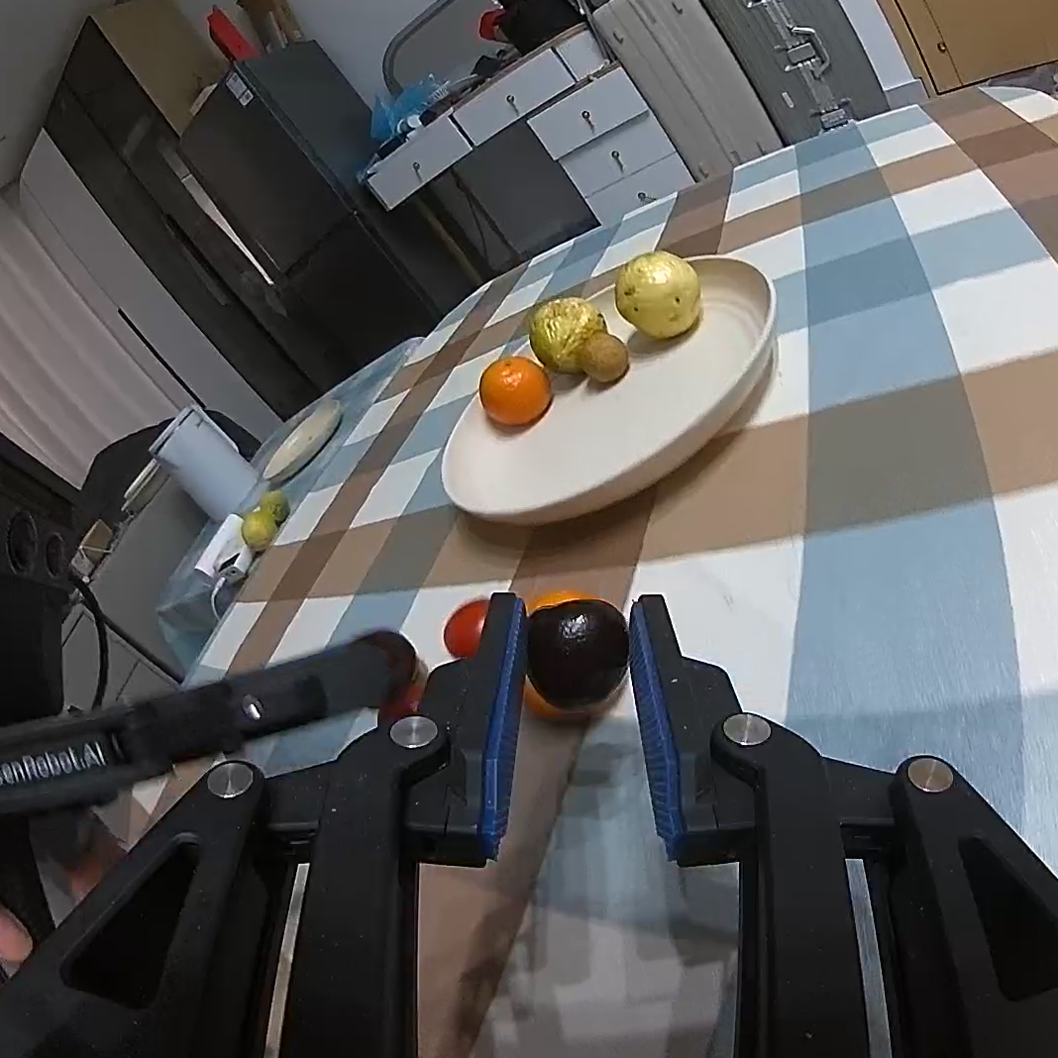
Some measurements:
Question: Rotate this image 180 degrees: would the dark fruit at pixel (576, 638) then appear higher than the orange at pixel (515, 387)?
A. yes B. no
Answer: A.

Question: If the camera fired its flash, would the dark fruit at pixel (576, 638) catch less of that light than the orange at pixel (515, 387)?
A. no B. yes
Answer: A.

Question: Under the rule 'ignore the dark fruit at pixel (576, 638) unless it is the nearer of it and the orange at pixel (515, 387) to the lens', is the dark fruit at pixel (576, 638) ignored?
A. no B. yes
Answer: A.

